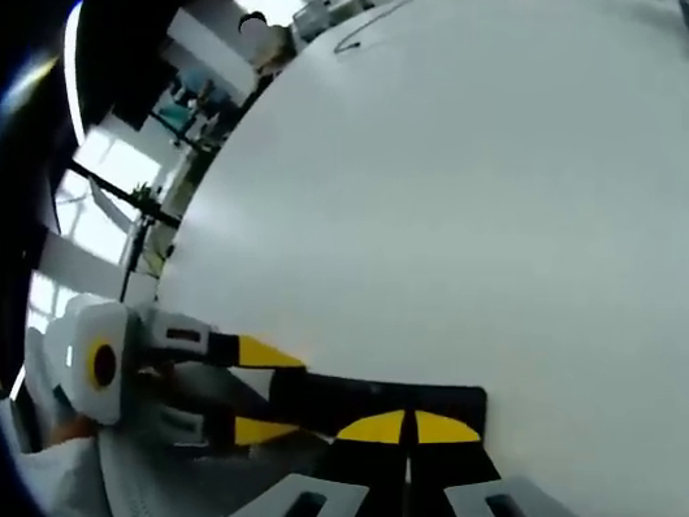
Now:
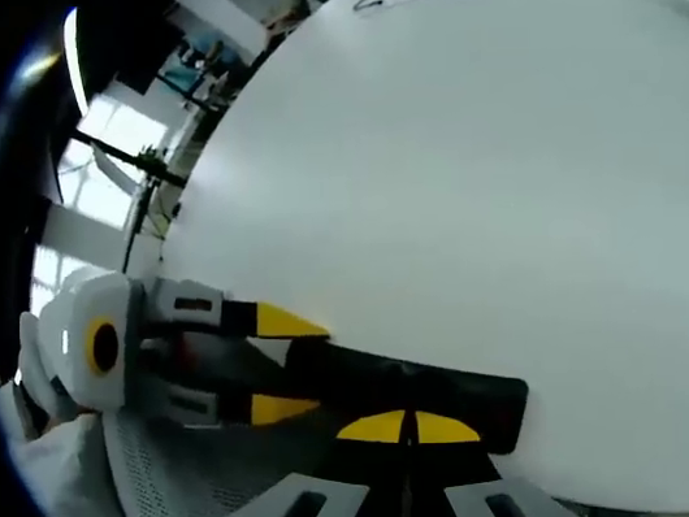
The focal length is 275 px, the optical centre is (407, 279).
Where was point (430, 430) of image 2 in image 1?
on the gripper
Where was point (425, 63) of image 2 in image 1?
[396, 100]
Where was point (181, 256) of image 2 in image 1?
[174, 294]
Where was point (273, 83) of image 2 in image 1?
[261, 125]
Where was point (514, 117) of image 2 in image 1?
[474, 144]
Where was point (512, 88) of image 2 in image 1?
[474, 117]
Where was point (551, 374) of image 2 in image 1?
[521, 385]
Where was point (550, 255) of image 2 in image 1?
[511, 269]
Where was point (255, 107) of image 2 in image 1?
[244, 148]
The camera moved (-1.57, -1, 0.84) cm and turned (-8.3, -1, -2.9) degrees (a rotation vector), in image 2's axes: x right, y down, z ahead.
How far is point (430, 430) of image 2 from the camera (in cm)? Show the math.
In image 1: it moves with the camera, so can't triangulate
Depth by eye ≈ 8.7 cm
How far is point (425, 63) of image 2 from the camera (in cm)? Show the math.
In image 1: (396, 100)
Lens distortion: too large to triangulate
Depth by eye ≈ 21.6 cm
